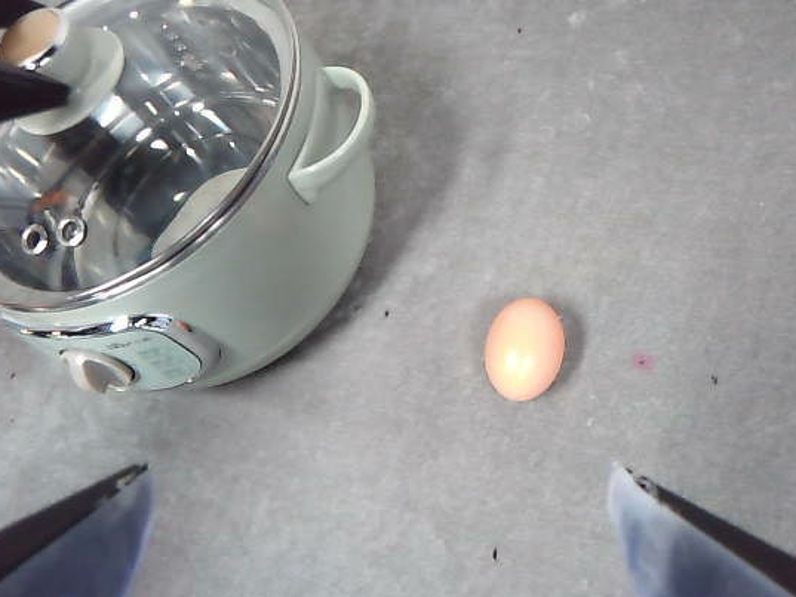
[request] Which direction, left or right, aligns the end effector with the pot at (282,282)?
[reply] left
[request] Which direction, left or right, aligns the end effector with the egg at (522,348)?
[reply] right
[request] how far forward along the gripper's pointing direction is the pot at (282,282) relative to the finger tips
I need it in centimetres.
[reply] 24.6
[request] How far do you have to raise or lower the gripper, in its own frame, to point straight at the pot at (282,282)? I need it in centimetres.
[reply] down by 2.5
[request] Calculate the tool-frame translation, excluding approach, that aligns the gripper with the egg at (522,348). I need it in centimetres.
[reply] right by 6.8; down by 5.5
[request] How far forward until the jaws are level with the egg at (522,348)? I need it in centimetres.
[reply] 21.9
